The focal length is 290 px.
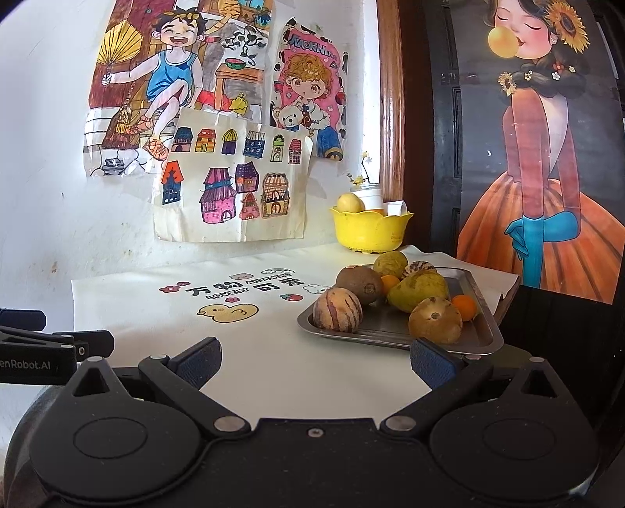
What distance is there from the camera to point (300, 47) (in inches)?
23.22

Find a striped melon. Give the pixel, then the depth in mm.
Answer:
(337,310), 264 mm

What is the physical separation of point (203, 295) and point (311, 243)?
1.379ft

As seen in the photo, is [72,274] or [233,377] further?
[72,274]

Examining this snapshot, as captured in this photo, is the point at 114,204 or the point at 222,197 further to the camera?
the point at 222,197

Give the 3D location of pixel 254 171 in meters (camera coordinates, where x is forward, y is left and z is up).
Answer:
(0.593, 0.128, 0.207)

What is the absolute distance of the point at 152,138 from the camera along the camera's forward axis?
1.409 feet

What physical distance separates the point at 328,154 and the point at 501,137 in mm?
561

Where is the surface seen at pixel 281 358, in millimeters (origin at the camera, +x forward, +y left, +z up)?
(239, 28, -76)

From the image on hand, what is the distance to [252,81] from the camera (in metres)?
0.536

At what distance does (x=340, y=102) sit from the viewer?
72.8 cm

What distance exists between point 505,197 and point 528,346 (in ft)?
1.619

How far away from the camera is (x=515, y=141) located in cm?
68.7

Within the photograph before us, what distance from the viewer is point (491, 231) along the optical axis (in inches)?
31.65

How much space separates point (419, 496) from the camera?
36 millimetres

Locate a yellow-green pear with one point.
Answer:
(419, 290)

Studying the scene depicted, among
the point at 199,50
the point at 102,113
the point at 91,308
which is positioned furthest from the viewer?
the point at 199,50

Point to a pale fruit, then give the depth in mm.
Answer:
(350,203), 642 mm

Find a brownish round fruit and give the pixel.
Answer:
(434,321)

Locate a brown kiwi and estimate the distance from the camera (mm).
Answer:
[359, 283], 346 mm

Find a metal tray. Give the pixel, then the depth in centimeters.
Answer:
[475, 338], 26.0 centimeters

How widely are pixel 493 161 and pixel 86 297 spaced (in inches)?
41.49

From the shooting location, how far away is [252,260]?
582 millimetres
